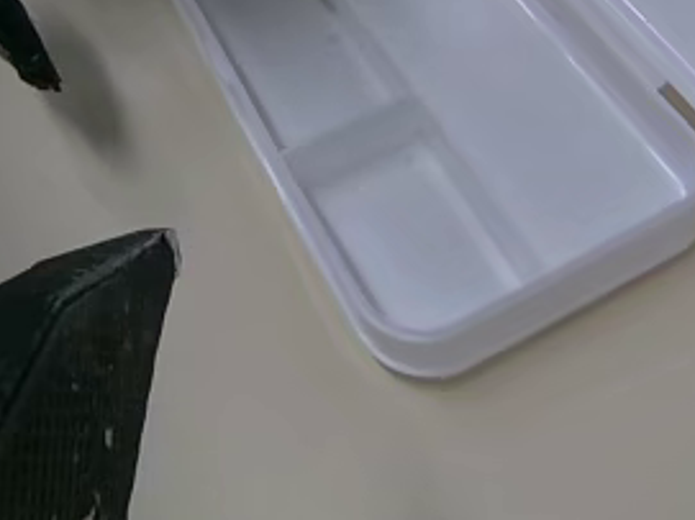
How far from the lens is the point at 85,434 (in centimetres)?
8.2

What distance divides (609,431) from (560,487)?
0.050 ft

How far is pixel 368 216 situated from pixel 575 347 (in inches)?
2.23

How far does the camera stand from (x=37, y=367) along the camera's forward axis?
7.2 cm

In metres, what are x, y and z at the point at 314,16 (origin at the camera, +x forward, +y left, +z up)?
(0.270, 0.009, 0.066)

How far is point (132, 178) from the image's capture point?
0.849ft

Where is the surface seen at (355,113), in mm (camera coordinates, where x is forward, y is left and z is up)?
(251, -2, 37)

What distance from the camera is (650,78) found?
232mm

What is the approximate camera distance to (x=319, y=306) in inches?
9.13

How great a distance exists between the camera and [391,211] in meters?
0.236

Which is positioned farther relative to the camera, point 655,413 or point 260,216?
point 260,216

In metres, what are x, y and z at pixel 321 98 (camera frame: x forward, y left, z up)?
(0.256, 0.006, 0.041)

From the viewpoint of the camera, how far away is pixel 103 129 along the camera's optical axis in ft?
0.882

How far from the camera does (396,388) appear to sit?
218 mm

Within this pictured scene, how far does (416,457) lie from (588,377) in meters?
0.039

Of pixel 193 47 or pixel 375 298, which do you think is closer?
pixel 375 298

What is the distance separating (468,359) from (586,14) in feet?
0.314

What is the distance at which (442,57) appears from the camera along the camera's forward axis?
255 mm

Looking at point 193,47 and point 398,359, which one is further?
point 193,47

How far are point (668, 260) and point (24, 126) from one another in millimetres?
171

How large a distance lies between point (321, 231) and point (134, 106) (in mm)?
73
